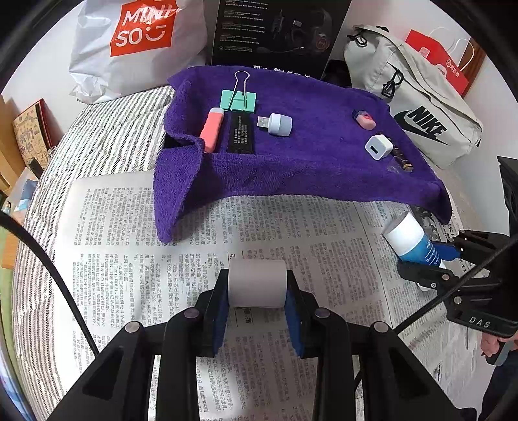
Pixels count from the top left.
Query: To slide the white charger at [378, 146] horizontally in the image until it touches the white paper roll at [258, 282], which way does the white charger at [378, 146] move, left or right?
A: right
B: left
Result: B
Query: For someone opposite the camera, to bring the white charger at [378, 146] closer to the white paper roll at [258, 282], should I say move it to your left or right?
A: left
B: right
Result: B
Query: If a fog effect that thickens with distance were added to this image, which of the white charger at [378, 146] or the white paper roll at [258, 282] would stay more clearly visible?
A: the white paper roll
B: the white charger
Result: A
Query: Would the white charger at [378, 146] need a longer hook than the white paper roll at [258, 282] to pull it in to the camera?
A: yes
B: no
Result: A
